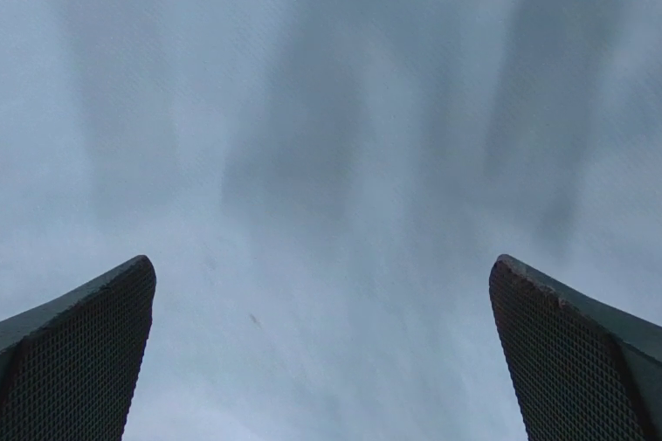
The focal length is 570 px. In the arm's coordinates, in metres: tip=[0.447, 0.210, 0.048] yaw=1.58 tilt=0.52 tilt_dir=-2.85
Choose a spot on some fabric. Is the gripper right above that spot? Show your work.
Fabric: at (320, 89)
Where the gripper would land: (341, 214)
Gap right in the image ≈ -0.006 m
Gap up in the image ≈ 0.039 m
Image right, in the arm's axes = (cos(yaw), sin(yaw)) = (cos(1.58), sin(1.58)) = (-0.009, 1.000)
Image up, in the arm's axes = (-sin(yaw), cos(yaw)) = (-1.000, -0.009)
Move = gap right * image right + gap up * image up = -0.006 * (-0.009, 1.000) + 0.039 * (-1.000, -0.009) = (-0.039, -0.006) m
Goal = tip + move = (0.447, 0.210) + (-0.039, -0.006) = (0.408, 0.204) m
Distance to move = sqrt((-0.039)^2 + (-0.006)^2) = 0.039 m
Lined up (within 0.02 m)? 0.039 >= 0.02, so no
